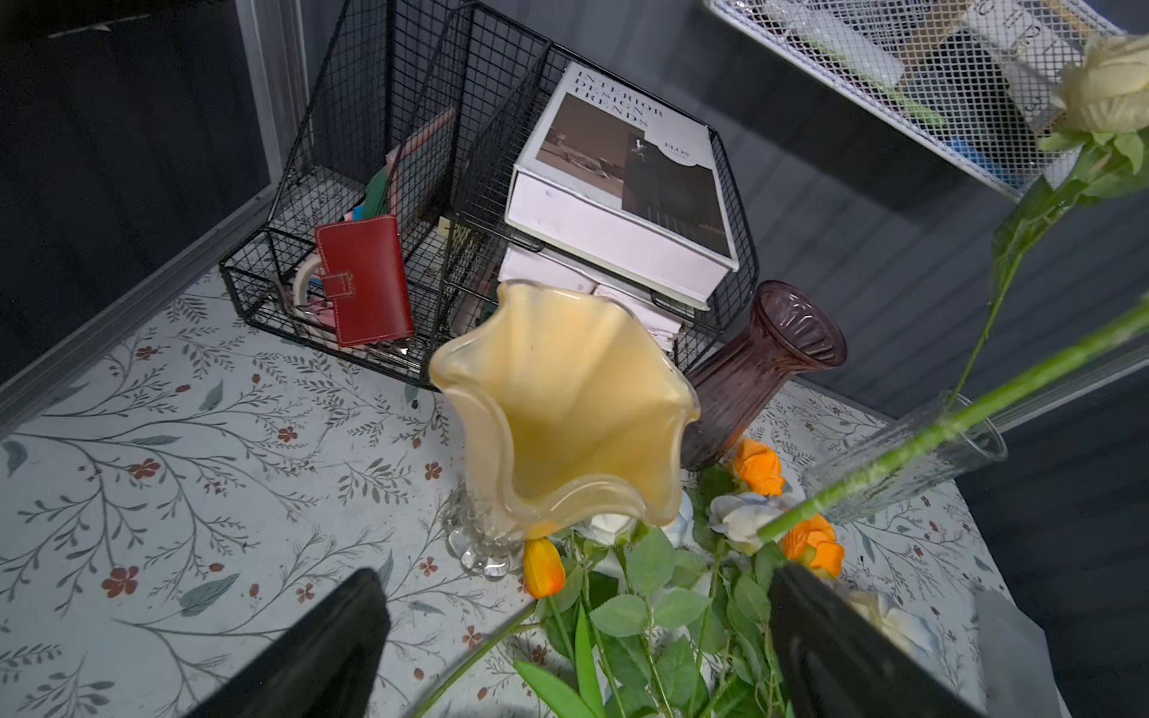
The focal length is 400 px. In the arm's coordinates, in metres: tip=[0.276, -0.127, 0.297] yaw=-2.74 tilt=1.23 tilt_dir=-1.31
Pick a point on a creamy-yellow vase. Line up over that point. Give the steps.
Creamy-yellow vase: at (560, 403)
Where the gripper would land: (432, 692)
Offset right in the image ~ 0.040 m
Offset up in the image ~ 0.148 m
Image right, in the arm's axes = (cos(yaw), sin(yaw)) = (cos(-2.74), sin(-2.74)) = (-0.920, -0.391)
Image up, in the arm's axes = (-sin(yaw), cos(yaw)) = (0.391, -0.920)
Move = offset right * image right + offset up * image up = 0.040 * (-0.920, -0.391) + 0.148 * (0.391, -0.920) = (0.021, -0.152) m
New position = tip + move = (0.276, -0.127) + (0.021, -0.152) = (0.297, -0.279) m
Length of the move = sqrt(0.021**2 + (-0.152)**2) = 0.153 m
Already lined up (within 0.02 m)? 0.153 >= 0.02, so no
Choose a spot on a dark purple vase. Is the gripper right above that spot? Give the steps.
Dark purple vase: at (764, 368)
Where the gripper would land: (432, 692)
Offset right in the image ~ 0.236 m
Offset up in the image ~ 0.223 m
Image right, in the arm's axes = (cos(yaw), sin(yaw)) = (cos(-2.74), sin(-2.74)) = (-0.920, -0.391)
Image up, in the arm's axes = (-sin(yaw), cos(yaw)) = (0.391, -0.920)
Move = offset right * image right + offset up * image up = 0.236 * (-0.920, -0.391) + 0.223 * (0.391, -0.920) = (-0.130, -0.297) m
New position = tip + move = (0.276, -0.127) + (-0.130, -0.297) = (0.146, -0.424) m
Length of the move = sqrt((-0.130)**2 + (-0.297)**2) = 0.324 m
Lined up (within 0.02 m)? 0.324 >= 0.02, so no
